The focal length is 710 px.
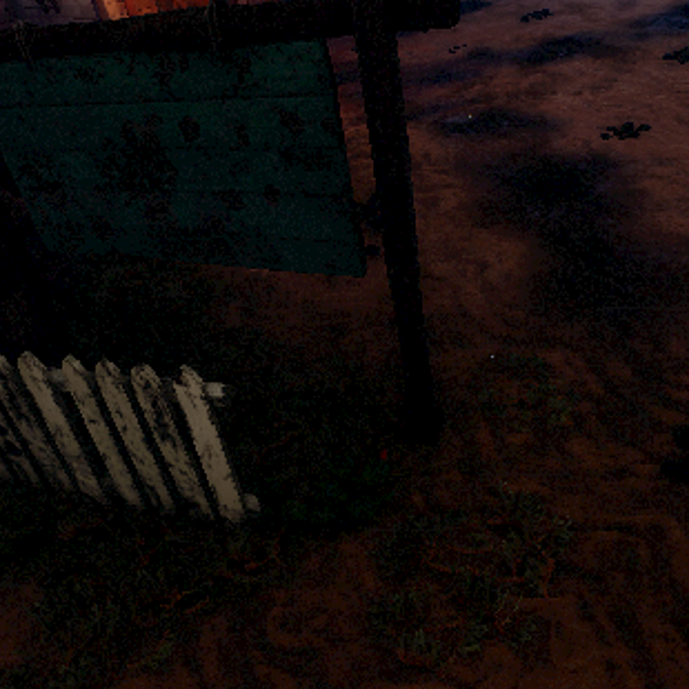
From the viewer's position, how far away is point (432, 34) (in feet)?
50.8

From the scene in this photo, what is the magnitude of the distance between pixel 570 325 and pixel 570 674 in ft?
8.89

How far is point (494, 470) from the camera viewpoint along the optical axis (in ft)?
12.4

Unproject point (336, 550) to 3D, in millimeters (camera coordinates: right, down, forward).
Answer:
(-28, 1049, 3498)

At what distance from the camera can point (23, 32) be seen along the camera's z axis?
402 centimetres

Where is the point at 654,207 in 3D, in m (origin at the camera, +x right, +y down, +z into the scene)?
(2.80, -1.19, 6.36)

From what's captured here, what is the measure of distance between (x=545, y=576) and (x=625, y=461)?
909 mm

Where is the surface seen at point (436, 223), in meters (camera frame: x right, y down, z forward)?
(0.88, -1.08, 6.67)

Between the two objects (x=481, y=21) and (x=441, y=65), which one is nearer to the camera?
(x=441, y=65)

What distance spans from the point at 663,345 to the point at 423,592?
246 cm

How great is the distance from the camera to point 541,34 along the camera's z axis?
13737 millimetres

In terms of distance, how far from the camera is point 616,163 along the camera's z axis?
7404mm

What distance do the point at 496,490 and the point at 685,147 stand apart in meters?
5.42

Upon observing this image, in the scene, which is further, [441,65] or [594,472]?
[441,65]

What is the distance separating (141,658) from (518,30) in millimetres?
14189

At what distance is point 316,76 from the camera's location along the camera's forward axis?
335cm

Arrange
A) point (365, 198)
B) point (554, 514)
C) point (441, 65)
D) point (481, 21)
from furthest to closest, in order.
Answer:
1. point (481, 21)
2. point (441, 65)
3. point (365, 198)
4. point (554, 514)

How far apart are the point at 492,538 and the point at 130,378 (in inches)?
77.0

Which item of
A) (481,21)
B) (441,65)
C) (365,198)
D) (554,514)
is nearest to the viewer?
(554,514)

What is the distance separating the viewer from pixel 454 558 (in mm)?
3303

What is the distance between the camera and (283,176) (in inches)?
147

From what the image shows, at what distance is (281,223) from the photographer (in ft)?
12.7

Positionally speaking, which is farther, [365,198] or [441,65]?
[441,65]
